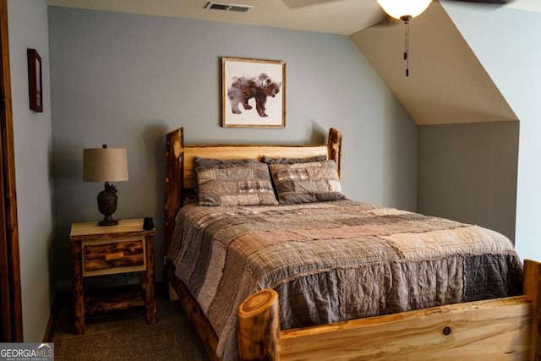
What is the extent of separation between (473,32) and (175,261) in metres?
2.68

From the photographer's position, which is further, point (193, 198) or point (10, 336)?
point (193, 198)

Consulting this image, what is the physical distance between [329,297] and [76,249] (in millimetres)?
1828

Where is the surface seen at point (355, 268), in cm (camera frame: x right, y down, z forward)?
(35, 37, 192)

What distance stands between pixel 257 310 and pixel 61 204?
8.09 feet

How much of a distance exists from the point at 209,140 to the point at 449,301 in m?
2.38

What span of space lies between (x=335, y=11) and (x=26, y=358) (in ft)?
9.85

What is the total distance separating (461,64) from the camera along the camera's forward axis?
3.52 m

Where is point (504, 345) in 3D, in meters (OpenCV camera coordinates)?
(1.02, 0.72, 2.01)

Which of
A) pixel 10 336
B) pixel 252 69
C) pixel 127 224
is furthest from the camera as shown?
pixel 252 69

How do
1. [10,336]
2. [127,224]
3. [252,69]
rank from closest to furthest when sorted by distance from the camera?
[10,336], [127,224], [252,69]

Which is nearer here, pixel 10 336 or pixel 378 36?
pixel 10 336

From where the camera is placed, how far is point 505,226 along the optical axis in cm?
371

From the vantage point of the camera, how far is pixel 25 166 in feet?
7.23

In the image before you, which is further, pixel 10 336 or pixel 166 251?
pixel 166 251

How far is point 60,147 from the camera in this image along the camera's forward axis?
11.3 feet

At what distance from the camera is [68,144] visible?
3.46 m

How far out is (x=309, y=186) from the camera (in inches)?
141

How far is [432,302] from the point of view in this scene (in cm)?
203

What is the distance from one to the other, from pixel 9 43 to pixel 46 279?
156 centimetres

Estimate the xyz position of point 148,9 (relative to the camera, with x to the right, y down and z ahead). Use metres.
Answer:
(-0.92, -1.29, 3.48)

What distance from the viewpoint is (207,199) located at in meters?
3.32

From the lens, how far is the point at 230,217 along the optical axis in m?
2.78
